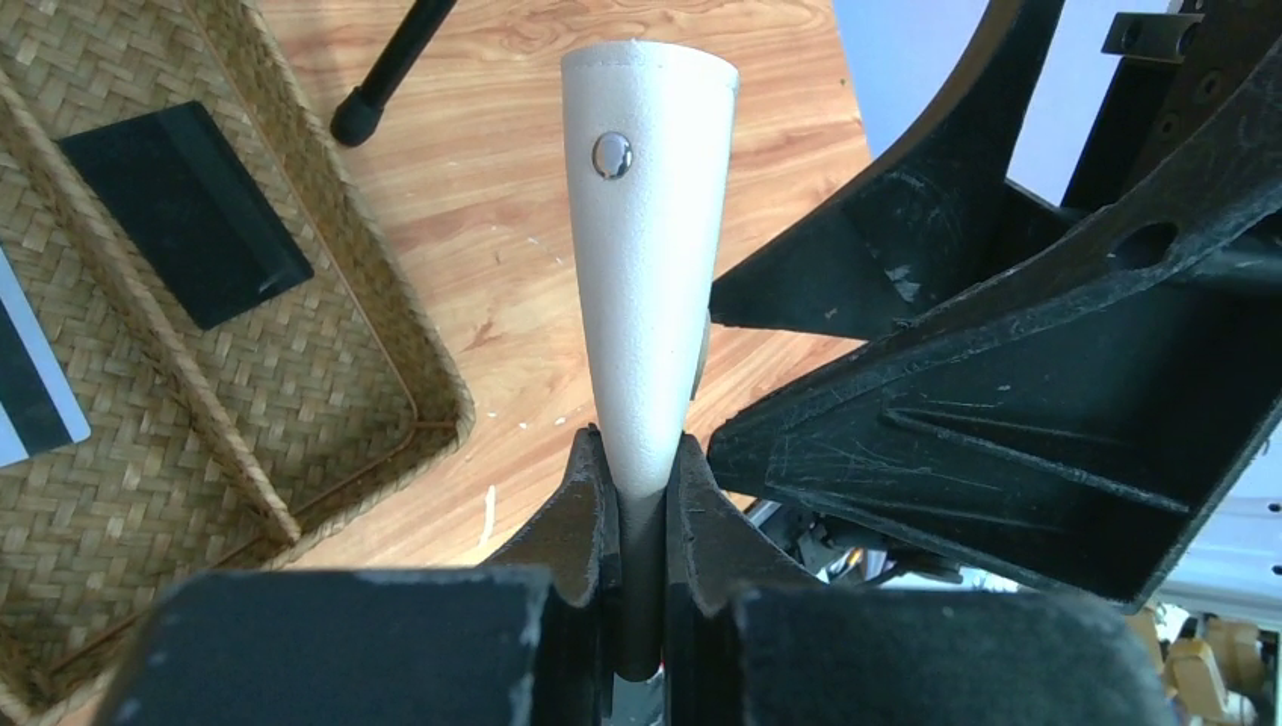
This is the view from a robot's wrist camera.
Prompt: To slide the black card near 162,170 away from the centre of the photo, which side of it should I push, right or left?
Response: right

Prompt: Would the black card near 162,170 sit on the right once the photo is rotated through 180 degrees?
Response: yes

